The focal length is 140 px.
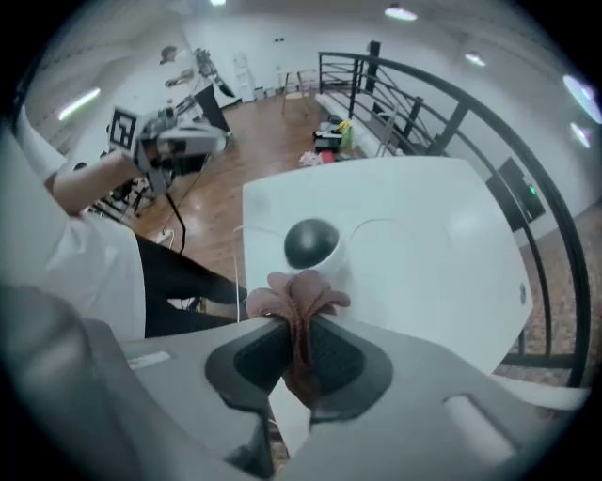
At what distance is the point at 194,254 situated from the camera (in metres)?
1.12

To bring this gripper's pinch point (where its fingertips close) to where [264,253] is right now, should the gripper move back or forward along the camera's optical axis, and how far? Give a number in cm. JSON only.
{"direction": "forward", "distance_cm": 13.9}

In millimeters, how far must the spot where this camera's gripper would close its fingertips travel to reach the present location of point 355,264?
145

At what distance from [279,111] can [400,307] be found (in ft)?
10.55

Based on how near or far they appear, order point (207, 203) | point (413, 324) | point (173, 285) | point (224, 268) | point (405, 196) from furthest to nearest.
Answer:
point (207, 203) > point (224, 268) > point (173, 285) > point (405, 196) > point (413, 324)

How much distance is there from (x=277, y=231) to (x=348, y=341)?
0.710 feet

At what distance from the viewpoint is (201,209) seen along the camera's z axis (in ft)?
4.33

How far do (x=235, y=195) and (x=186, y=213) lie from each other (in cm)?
63.5

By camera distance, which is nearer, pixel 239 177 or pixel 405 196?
pixel 405 196

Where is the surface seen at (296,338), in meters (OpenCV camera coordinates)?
(-0.004, 0.074, 0.096)

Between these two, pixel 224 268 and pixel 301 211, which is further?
pixel 224 268

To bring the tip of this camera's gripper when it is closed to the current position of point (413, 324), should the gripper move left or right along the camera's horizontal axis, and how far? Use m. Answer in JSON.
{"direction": "right", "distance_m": 0.182}

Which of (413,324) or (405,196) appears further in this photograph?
(405,196)

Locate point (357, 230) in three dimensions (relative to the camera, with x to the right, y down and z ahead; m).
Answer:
(0.098, -0.019, 0.237)

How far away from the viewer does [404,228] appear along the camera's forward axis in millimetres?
230

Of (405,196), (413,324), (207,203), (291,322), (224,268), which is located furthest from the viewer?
(207,203)

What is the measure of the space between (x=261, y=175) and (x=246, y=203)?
4.341ft

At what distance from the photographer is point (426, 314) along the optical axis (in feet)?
0.56

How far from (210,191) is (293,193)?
159.4 centimetres

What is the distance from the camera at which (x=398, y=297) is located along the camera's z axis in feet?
0.62

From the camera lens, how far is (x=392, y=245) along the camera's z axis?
0.22m

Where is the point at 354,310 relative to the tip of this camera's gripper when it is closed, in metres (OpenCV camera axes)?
(0.084, 0.049, 0.085)

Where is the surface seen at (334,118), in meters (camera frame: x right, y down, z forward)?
(0.467, -1.761, 1.636)

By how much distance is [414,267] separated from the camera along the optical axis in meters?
0.20

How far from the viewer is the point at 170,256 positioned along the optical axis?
34.1 centimetres

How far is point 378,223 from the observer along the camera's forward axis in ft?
0.78

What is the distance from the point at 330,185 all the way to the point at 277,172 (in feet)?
4.33
